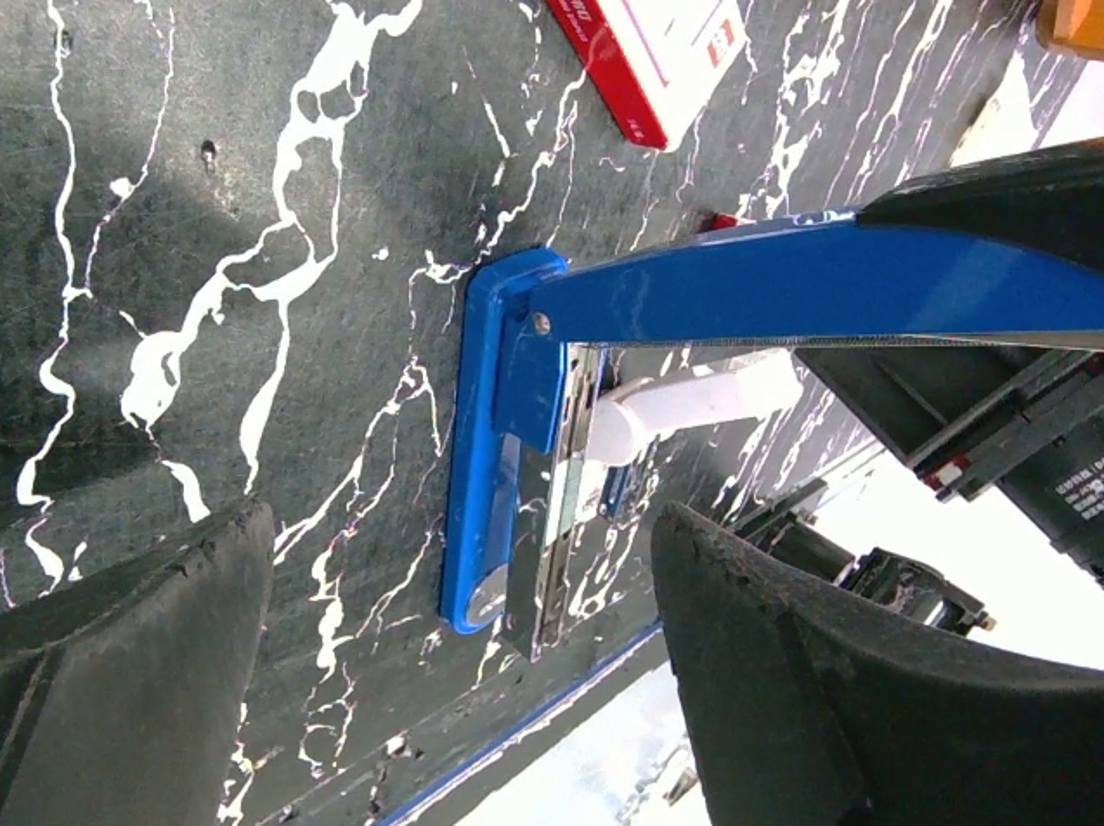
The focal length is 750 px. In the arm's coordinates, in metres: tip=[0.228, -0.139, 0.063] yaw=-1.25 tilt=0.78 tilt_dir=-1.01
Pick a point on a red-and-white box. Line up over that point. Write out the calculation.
Red-and-white box: at (661, 47)
Spot straight below the gripper: (309, 394)
Error right in the image ≈ 0.101 m
Error up in the image ≈ 0.061 m
Image right, in the arm's axes = (cos(yaw), sin(yaw)) = (cos(-1.25), sin(-1.25)) = (0.315, -0.949)
Image up, in the arm's axes = (-sin(yaw), cos(yaw)) = (0.949, 0.315)
Move = error right × image right + error up × image up = 0.101 × (0.315, -0.949) + 0.061 × (0.949, 0.315) = (0.090, -0.077) m
New position = tip + move = (0.228, -0.139) + (0.090, -0.077) = (0.318, -0.216) m
Length of the move = √(0.090² + (-0.077)²) = 0.118 m
Already lined up (within 0.02 m)? 0.118 ≥ 0.02, so no
